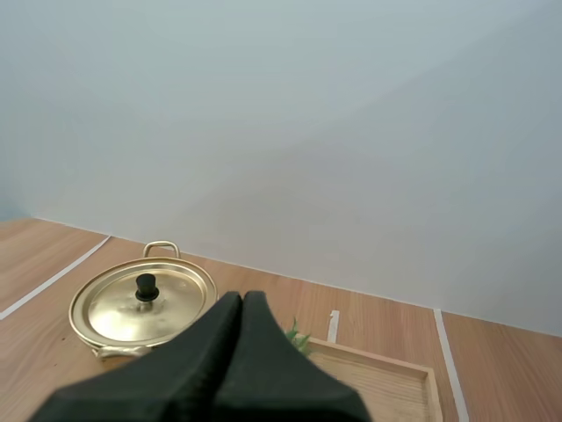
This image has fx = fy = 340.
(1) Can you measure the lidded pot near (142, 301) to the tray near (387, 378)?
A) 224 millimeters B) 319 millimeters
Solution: B)
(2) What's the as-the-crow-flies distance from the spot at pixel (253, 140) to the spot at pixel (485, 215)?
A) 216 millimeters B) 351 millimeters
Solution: B)
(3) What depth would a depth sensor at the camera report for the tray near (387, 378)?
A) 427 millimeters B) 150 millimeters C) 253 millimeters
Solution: A)
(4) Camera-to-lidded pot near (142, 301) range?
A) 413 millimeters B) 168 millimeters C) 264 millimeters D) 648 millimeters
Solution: A)
